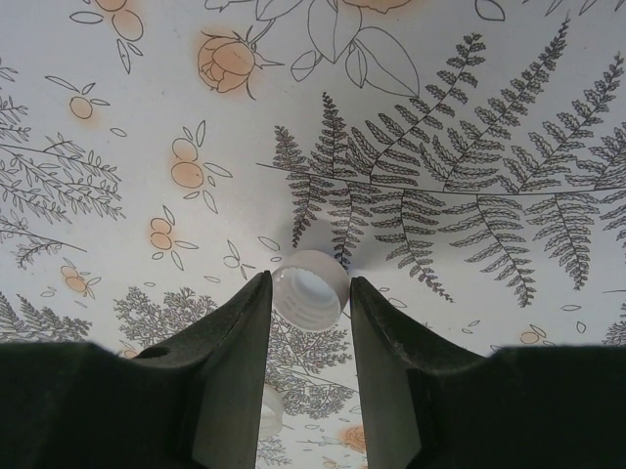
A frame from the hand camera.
> At what distance from the camera does the spot at (253, 360) appear? (in millimetres)
~103mm
> Now determine: the spot at (173, 21) or the spot at (43, 157), which is farther from the camera?
the spot at (43, 157)
> Which of the spot at (20, 74) or the spot at (602, 403) is the shorter distance from the camera?
the spot at (602, 403)
> what's the real distance the spot at (20, 74) to the spot at (540, 96)
(in millimetres)
~171mm
> What's the depth of the spot at (540, 96) in this frame? (in millimetres)
~112mm
> Camera distance of the spot at (385, 310)? (in millimetres)
~104mm
> What is the distance between the spot at (43, 157) and the spot at (602, 403), measured point to point? (in millimetres)
~183mm
